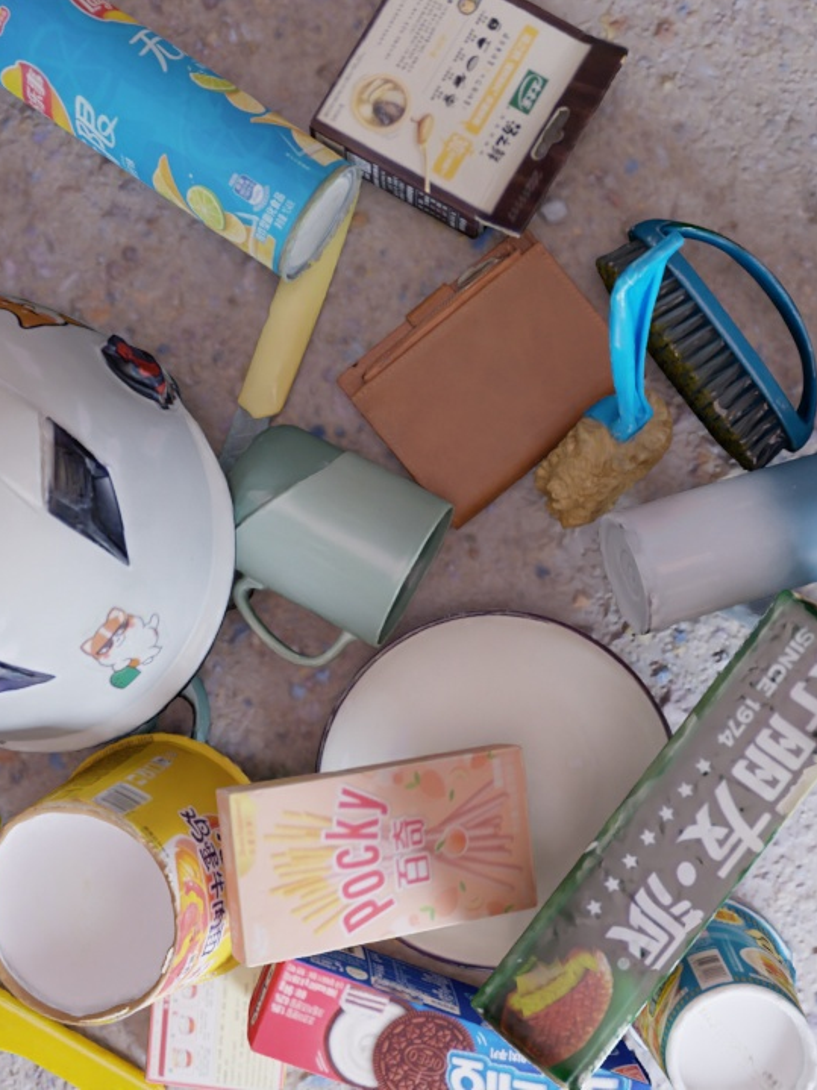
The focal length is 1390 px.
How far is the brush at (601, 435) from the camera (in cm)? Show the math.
Opposite edges: (683, 237), (561, 527)
True size across the view ≈ 14.3 cm
Size in pixels = √((683 − 561)² + (527 − 237)²) = 315 px
Depth = focal length × true size / size in pixels = 1390 × 14.3 / 315 = 63.1 cm
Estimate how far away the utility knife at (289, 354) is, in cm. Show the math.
Opposite edges: (352, 204), (228, 471)
True size across the view ≈ 16.0 cm
Size in pixels = √((352 − 228)² + (471 − 204)²) = 294 px
Depth = focal length × true size / size in pixels = 1390 × 16.0 / 294 = 75.6 cm
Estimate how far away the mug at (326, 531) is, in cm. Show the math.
Opposite edges: (227, 471), (426, 571)
True size across the view ≈ 11.6 cm
Size in pixels = √((426 − 227)² + (571 − 471)²) = 223 px
Depth = focal length × true size / size in pixels = 1390 × 11.6 / 223 = 72.3 cm
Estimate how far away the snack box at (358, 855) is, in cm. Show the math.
Opposite edges: (224, 880), (530, 833)
True size across the view ≈ 15.3 cm
Size in pixels = √((530 − 224)² + (880 − 833)²) = 310 px
Depth = focal length × true size / size in pixels = 1390 × 15.3 / 310 = 68.6 cm
